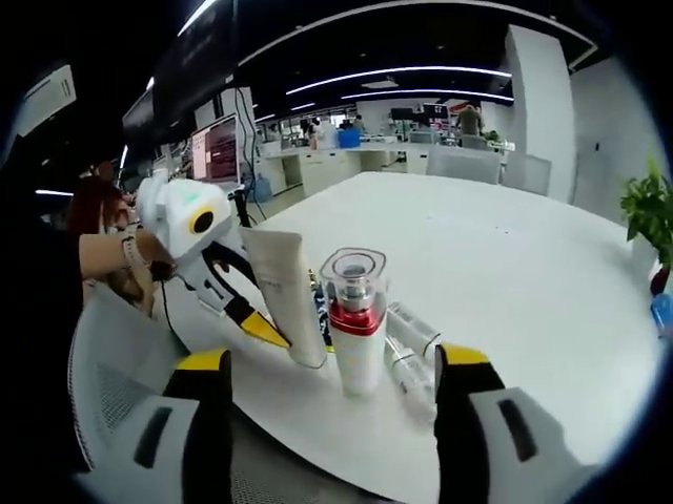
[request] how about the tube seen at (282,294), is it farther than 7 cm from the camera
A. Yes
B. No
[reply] A. Yes
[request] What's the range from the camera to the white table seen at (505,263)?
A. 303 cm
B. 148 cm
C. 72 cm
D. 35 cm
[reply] D. 35 cm
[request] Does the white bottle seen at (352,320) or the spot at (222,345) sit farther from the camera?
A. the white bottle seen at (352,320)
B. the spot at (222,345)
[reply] B. the spot at (222,345)
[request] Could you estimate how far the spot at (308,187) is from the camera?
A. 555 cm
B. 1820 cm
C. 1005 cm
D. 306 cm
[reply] D. 306 cm
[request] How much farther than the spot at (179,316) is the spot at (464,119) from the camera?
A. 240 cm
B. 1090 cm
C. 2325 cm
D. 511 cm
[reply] A. 240 cm
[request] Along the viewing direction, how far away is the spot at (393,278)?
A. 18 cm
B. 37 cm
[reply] B. 37 cm
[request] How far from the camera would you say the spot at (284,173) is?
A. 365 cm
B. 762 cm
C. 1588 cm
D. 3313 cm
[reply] A. 365 cm
